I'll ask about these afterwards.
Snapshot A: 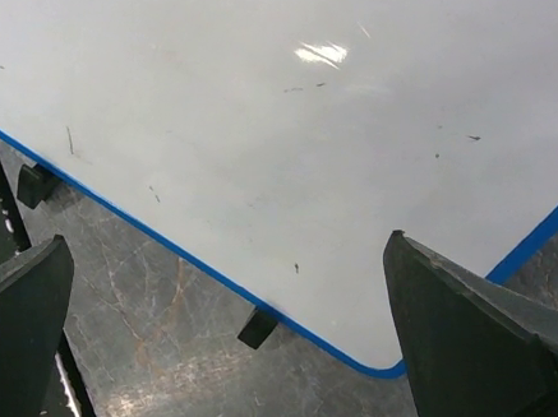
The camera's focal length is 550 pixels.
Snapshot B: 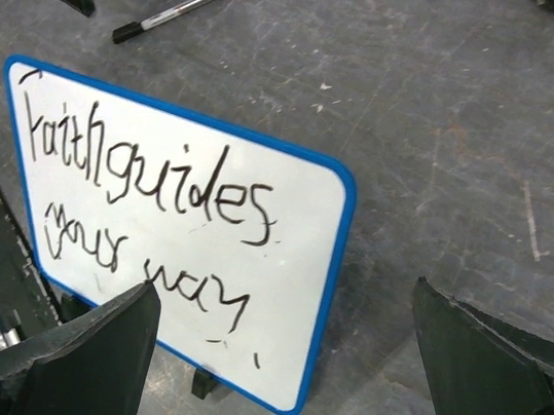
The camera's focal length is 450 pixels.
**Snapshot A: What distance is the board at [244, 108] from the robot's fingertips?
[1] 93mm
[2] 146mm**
[1]

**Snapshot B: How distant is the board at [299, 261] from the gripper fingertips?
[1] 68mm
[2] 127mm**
[2]

